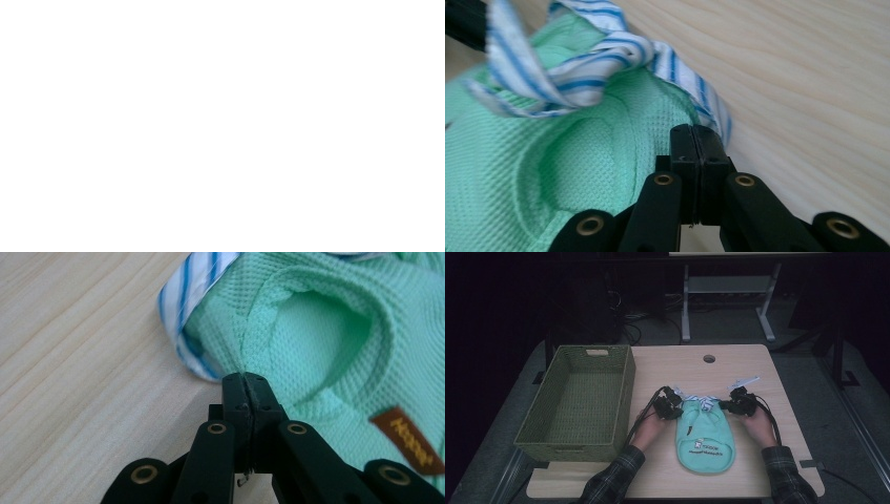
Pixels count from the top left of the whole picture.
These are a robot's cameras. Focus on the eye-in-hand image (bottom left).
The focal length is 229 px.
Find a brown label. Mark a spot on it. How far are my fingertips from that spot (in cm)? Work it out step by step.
Where the fingertips would meet: at (241, 393), depth ≈ 11.4 cm
Brown label: at (405, 434), depth ≈ 9.0 cm
Forward = object depth − fingertip depth = 9.0 − 11.4 = -2.4 cm
Right of the fingertips ≈ 6.3 cm
Down from the fingertips ≈ 1.5 cm
Distance = √(forward² + right² + down²) = √((-2.4)² + 6.3² + 1.5²) = 6.9 cm
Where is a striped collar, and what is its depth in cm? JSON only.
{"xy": [193, 288], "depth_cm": 10.8}
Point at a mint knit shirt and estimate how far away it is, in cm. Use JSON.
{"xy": [326, 340], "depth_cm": 10.2}
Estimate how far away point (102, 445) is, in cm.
11.0
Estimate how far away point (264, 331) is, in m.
0.100
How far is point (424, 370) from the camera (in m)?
0.094
